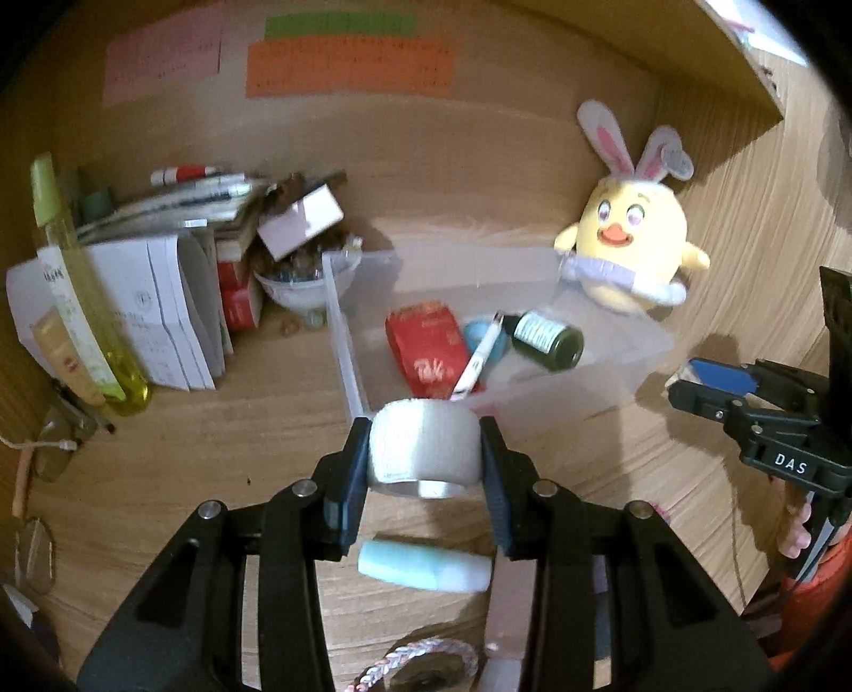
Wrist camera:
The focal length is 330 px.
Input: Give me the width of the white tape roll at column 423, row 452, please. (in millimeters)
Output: 35 millimeters.
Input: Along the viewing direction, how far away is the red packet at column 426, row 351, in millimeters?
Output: 254 millimeters.
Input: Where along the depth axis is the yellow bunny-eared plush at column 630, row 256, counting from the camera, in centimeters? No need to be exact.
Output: 31 centimeters.
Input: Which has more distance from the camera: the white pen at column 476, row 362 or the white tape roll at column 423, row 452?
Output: The white pen.
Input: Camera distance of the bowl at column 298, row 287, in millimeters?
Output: 257 millimeters.
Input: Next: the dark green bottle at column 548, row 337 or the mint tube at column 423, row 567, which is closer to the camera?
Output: The mint tube.
